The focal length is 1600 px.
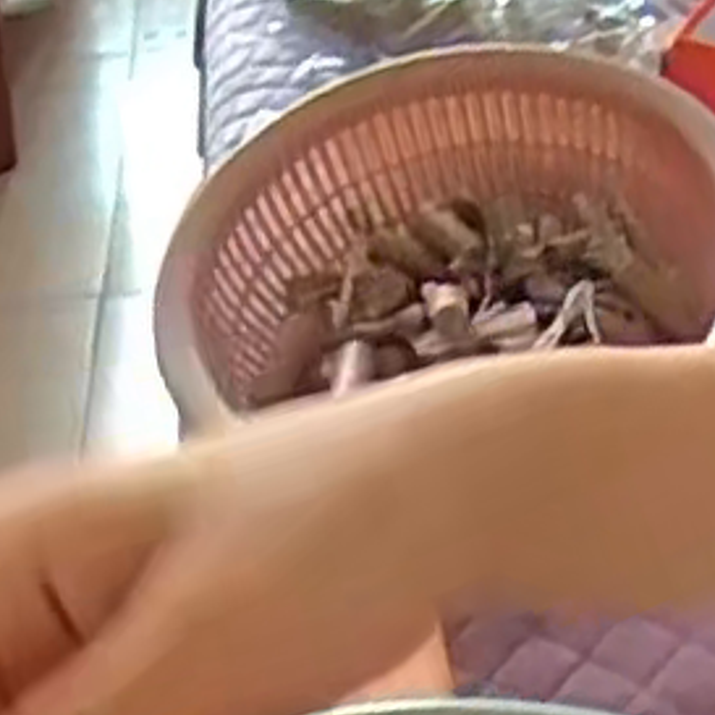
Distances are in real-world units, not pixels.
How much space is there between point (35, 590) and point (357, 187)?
0.617 m

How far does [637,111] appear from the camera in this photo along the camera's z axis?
0.796 metres

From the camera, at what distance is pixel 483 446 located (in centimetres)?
29.0

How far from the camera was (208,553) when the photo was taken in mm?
249

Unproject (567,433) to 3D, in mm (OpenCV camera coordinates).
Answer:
(40, 14, 302)

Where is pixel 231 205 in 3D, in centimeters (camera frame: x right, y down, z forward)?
(-6.2, -7.6, 79.5)

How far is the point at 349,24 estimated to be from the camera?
0.909 metres

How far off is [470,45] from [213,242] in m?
0.176

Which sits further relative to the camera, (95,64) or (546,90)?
(95,64)

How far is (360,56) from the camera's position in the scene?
0.919 meters

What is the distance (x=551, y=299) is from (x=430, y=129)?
0.117 m

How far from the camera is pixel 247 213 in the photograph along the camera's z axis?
829mm

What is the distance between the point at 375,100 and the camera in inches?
32.00

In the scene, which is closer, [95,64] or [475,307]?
[475,307]

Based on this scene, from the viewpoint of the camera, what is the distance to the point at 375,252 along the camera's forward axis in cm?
81.5

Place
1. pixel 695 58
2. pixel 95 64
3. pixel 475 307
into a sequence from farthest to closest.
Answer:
pixel 95 64 → pixel 695 58 → pixel 475 307

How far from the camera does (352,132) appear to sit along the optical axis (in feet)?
2.692

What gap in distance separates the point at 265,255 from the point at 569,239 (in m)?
0.162

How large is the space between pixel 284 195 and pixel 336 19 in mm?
136

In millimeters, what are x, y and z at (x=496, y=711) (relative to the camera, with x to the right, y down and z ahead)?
(32, 80, 372)

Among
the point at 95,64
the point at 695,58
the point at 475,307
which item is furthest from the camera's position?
the point at 95,64

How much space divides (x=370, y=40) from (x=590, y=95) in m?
0.160
